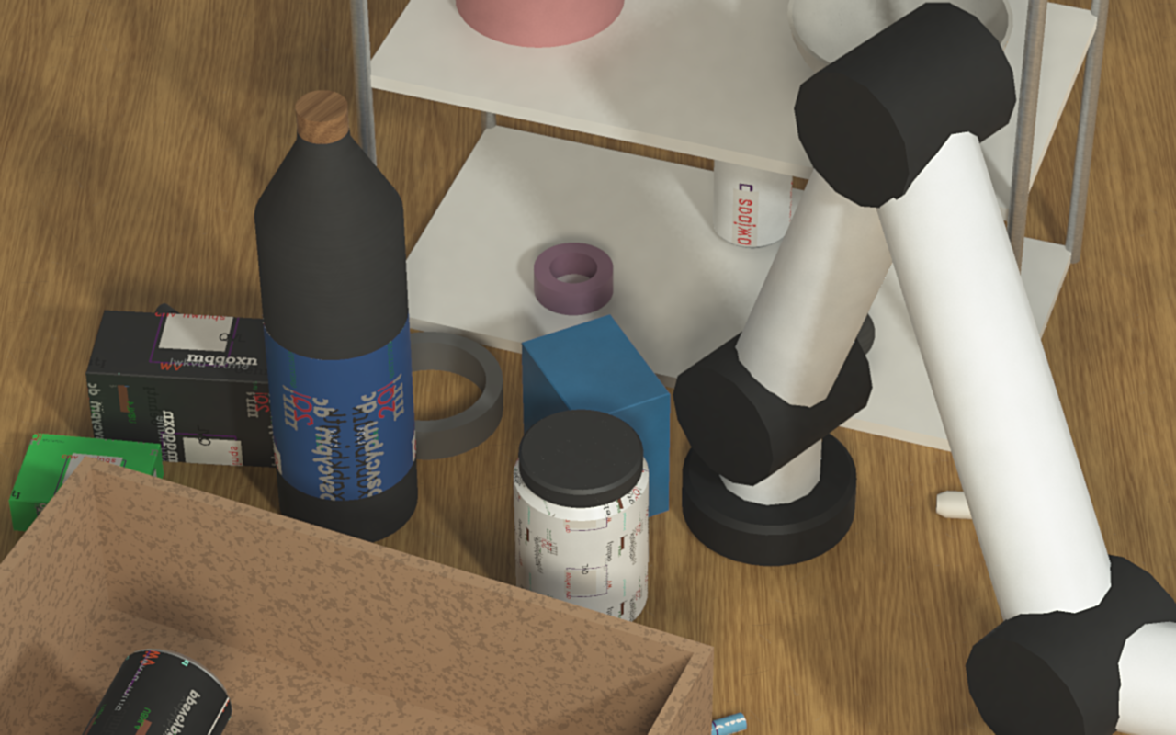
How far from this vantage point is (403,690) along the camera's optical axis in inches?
82.98

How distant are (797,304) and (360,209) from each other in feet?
0.850

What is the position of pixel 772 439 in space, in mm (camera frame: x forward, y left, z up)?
(2121, -110, -43)

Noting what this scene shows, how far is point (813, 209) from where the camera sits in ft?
6.582

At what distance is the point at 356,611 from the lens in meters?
2.080

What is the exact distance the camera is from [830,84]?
191.5 cm

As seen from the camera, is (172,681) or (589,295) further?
(589,295)

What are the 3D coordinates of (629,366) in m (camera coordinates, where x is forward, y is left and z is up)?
(2.192, -0.026, 0.001)

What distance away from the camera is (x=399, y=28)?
7.471 feet

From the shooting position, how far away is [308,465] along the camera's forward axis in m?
2.177

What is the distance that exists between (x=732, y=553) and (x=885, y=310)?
0.254 metres

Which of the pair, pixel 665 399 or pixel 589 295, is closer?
pixel 665 399

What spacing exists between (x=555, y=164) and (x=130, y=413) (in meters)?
0.396

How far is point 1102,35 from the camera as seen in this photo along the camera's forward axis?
229.3 centimetres

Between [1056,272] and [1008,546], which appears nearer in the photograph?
[1008,546]

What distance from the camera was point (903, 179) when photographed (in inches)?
75.19

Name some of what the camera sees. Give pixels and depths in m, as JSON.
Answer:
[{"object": "jar", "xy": [582, 513], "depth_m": 2.084}]

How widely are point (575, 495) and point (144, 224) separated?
51.4 centimetres
